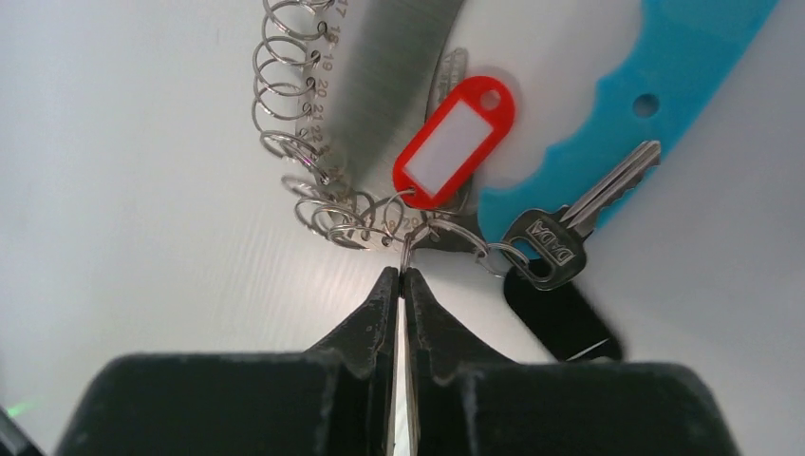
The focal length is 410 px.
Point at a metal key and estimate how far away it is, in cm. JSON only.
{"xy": [545, 238], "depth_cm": 12.5}
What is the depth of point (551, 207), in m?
0.12
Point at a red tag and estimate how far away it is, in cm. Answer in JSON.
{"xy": [455, 142], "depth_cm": 12.8}
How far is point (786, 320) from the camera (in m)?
0.11
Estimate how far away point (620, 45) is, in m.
0.11
